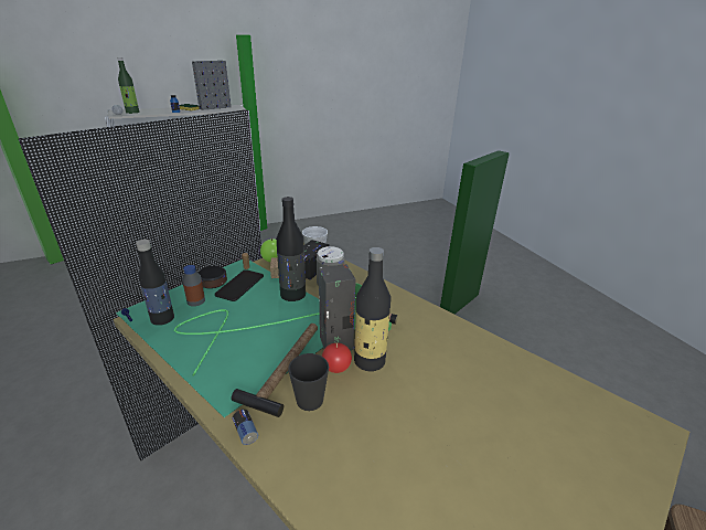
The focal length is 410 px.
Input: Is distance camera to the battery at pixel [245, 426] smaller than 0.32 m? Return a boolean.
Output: False
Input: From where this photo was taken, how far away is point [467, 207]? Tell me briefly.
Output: Somewhere near 2.26 m.
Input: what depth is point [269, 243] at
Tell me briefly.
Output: 1.35 m or so.
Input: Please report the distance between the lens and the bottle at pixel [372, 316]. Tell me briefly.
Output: Maybe 0.88 m.
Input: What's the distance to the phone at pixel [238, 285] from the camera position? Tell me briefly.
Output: Estimated at 1.24 m.
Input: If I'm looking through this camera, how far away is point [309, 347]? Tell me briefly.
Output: Maybe 1.02 m.
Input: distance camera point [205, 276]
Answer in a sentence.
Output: The camera is 1.23 m from point [205, 276].
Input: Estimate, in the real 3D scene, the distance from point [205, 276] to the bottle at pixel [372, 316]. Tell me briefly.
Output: approx 0.60 m
